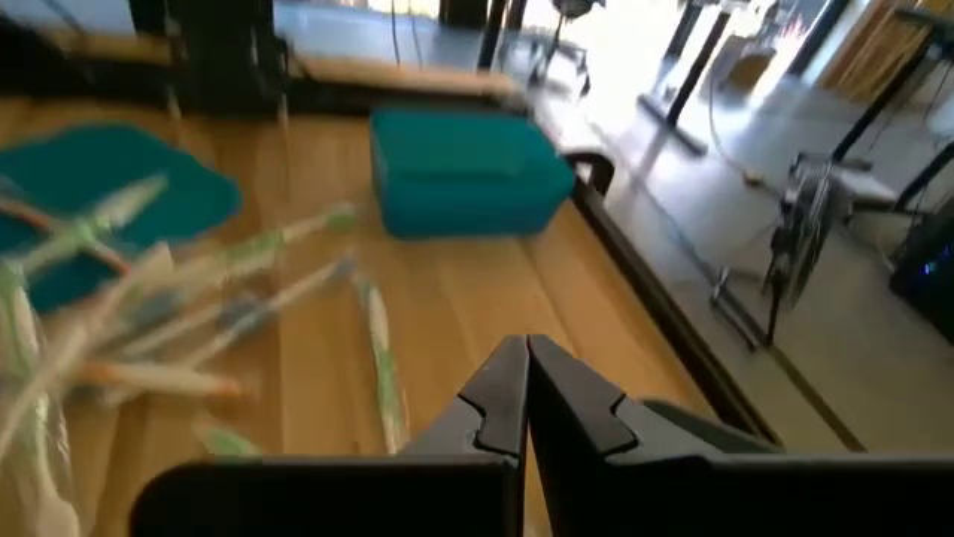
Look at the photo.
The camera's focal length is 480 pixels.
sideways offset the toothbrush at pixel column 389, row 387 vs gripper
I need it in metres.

Left by 0.078 metres

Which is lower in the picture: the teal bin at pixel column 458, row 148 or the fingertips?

The fingertips

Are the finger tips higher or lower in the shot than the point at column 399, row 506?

Higher

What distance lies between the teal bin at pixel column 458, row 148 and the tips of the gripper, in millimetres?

419 millimetres

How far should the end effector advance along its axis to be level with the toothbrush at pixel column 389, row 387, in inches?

7.3 inches

